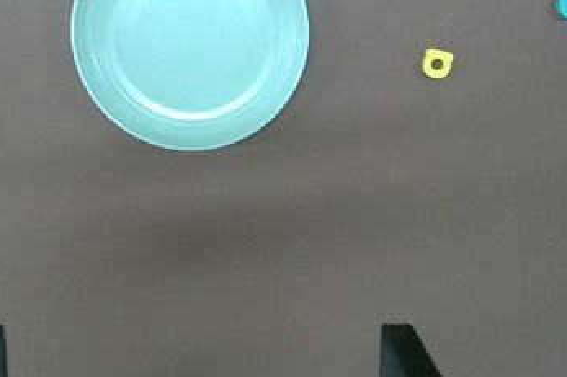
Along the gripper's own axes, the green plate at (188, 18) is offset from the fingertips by thirty-one millimetres to the left, ninety-seven millimetres up and three hundred eighty-nine millimetres forward.
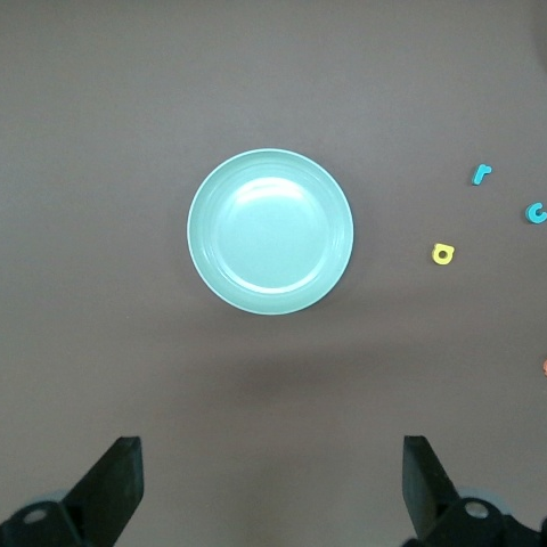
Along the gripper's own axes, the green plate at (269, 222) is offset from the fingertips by thirty-one millimetres to the left, ninety-seven millimetres up and three hundred eighty-nine millimetres forward.
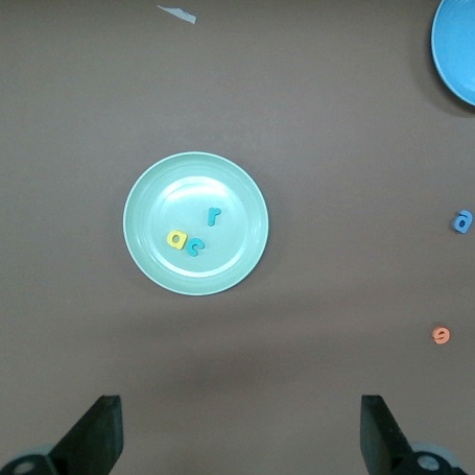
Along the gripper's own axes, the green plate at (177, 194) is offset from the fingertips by one hundred eighteen millimetres to the left, one hundred five millimetres up and four hundred fifteen millimetres forward.
